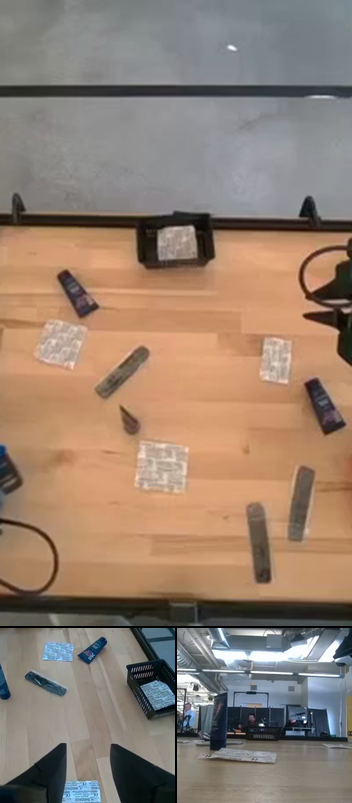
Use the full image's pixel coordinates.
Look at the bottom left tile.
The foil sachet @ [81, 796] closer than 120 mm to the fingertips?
No
